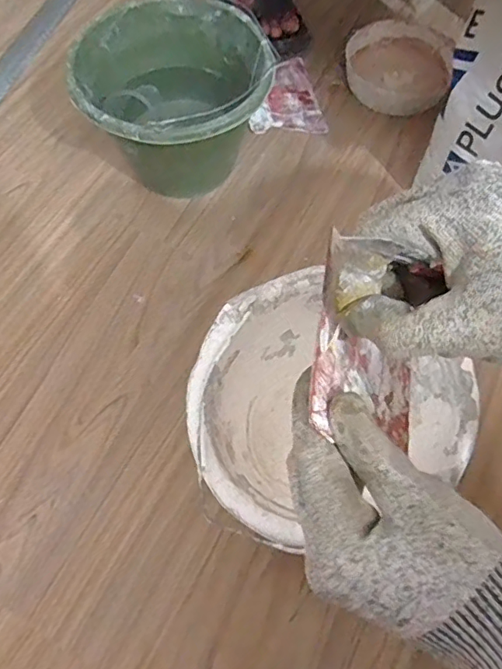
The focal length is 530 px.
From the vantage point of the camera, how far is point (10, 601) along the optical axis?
547mm

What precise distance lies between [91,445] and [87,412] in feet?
0.134

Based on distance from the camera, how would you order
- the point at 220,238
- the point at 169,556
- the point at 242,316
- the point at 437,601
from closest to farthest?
1. the point at 437,601
2. the point at 242,316
3. the point at 169,556
4. the point at 220,238

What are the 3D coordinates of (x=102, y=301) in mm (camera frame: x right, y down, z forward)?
(-197, -44, 691)

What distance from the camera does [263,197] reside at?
77.5 cm

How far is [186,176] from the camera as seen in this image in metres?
0.744

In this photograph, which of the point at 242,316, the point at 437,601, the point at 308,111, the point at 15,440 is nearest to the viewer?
the point at 437,601

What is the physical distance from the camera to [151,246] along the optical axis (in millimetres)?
730

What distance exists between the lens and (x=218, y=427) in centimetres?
48.9

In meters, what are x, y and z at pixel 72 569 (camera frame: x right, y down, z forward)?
(-0.189, 0.249, 0.558)

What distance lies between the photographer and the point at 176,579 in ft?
1.810

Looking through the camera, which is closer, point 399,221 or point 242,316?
point 399,221

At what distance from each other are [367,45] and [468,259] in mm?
807

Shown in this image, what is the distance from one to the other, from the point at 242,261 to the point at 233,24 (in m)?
0.311

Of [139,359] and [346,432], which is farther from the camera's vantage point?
[139,359]

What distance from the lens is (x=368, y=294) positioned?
261 mm

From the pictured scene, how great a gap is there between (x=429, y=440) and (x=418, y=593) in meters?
0.289

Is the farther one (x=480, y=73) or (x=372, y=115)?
(x=372, y=115)

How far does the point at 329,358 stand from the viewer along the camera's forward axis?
27.2 centimetres

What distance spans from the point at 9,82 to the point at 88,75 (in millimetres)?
289

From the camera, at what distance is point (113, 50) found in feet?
2.301

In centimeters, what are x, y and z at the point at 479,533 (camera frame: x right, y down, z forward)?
(9.9, 8.6, 23.1)

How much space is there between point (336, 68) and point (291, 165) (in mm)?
237
